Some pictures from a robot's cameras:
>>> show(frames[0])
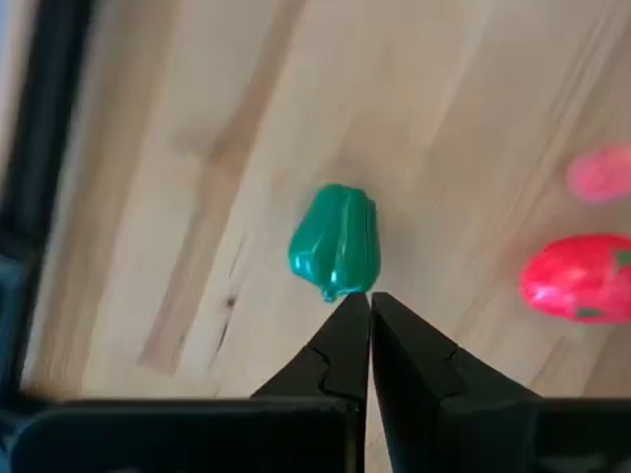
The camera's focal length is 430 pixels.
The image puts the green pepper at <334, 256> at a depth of 20.5 centimetres.
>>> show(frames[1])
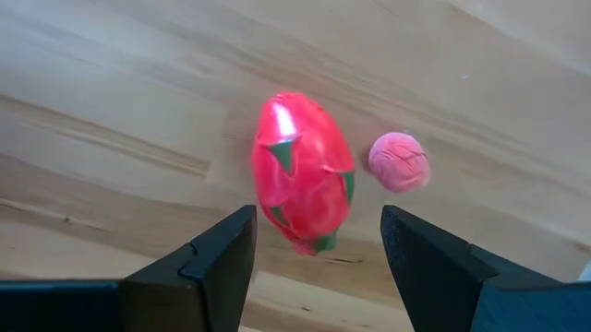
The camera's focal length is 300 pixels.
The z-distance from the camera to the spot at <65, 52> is 13.8 centimetres.
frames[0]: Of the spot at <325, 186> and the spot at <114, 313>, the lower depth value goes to the spot at <325, 186>.
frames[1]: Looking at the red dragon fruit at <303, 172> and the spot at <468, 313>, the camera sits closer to the spot at <468, 313>.
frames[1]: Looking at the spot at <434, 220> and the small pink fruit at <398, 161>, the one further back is the spot at <434, 220>.
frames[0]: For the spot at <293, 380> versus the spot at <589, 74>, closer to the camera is the spot at <293, 380>.
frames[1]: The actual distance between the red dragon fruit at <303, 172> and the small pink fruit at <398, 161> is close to 5.5 centimetres.
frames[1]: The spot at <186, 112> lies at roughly 15.0 centimetres from the camera.
